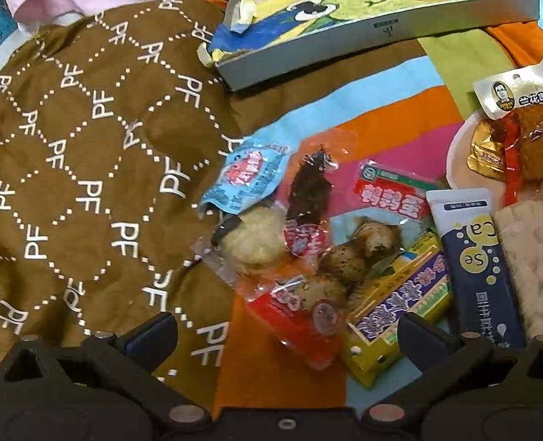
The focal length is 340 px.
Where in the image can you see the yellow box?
[392, 310]

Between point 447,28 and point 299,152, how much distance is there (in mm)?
197

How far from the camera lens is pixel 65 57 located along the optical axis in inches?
12.85

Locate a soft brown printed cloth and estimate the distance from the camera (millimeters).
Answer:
[69,156], 304 millimeters

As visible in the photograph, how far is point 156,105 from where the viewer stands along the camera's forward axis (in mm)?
292

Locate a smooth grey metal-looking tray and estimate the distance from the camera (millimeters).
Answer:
(380,40), 279 millimeters

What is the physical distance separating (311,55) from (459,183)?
0.590ft

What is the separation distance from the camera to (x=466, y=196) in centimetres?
19.3

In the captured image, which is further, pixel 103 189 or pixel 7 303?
pixel 103 189

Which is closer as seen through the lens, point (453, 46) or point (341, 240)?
point (341, 240)

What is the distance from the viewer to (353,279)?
0.194 m

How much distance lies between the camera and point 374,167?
24.7cm

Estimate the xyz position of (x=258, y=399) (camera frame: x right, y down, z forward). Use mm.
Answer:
(-8, 95, 163)

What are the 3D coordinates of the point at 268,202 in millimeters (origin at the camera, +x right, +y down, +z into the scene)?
(-2, -14, 252)

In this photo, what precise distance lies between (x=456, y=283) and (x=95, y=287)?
266mm

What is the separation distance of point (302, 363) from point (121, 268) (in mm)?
167

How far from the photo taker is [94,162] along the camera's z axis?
0.996ft

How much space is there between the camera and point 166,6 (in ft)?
1.130

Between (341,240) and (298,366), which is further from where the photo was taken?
(341,240)

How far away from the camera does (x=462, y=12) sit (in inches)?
9.42
